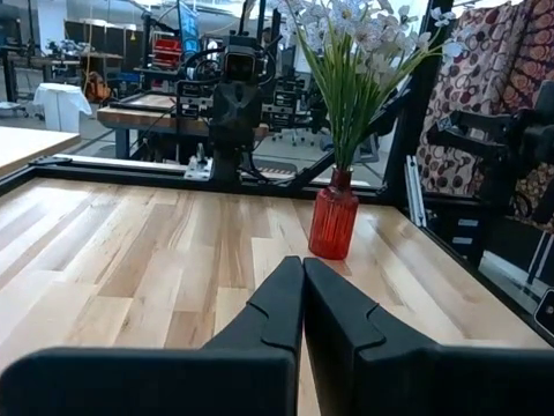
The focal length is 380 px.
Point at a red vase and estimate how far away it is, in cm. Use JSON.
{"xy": [336, 201], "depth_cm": 50.5}
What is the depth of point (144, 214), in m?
0.609
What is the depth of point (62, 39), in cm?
448.2
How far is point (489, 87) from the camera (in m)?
2.728
